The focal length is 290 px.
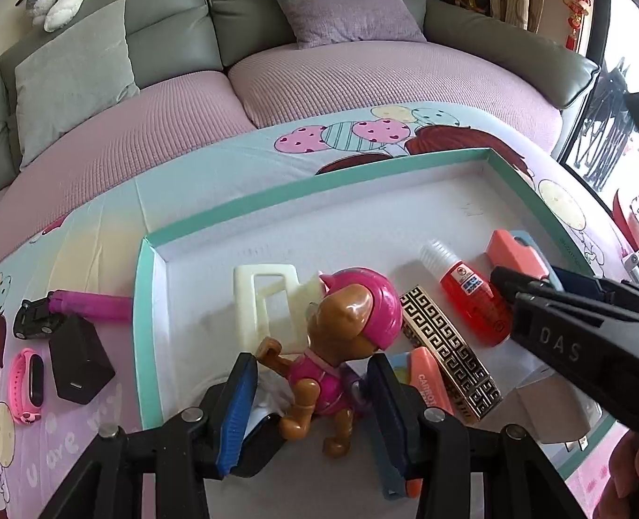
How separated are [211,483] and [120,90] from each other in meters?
0.802

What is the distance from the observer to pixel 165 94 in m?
0.477

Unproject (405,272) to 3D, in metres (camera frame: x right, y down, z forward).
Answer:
(0.054, 0.008, 0.176)

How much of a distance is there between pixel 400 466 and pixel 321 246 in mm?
145

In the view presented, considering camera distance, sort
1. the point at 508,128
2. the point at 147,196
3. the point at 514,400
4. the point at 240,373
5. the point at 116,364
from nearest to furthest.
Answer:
the point at 240,373 → the point at 514,400 → the point at 116,364 → the point at 147,196 → the point at 508,128

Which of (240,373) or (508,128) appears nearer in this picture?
(240,373)

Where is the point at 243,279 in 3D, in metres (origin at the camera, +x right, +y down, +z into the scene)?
(-0.039, 0.010, 0.142)

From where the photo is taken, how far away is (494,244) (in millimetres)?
165

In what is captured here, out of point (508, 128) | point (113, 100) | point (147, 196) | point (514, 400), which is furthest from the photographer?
point (113, 100)

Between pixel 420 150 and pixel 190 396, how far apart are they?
0.272 m

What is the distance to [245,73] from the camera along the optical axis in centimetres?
57.2

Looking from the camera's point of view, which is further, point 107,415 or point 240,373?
point 107,415

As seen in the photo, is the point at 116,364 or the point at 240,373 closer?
the point at 240,373

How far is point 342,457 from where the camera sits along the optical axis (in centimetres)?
11.7

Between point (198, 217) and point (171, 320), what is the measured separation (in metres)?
0.070

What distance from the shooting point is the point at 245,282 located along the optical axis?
0.463ft

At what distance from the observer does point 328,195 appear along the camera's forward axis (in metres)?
0.202

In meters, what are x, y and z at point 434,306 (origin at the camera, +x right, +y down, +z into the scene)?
(0.062, 0.024, 0.145)

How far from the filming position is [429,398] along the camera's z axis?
0.112 m

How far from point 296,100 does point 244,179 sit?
0.754ft

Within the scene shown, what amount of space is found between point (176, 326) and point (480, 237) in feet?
0.721

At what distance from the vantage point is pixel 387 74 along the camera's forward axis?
0.419m

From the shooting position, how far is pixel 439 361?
0.419 feet
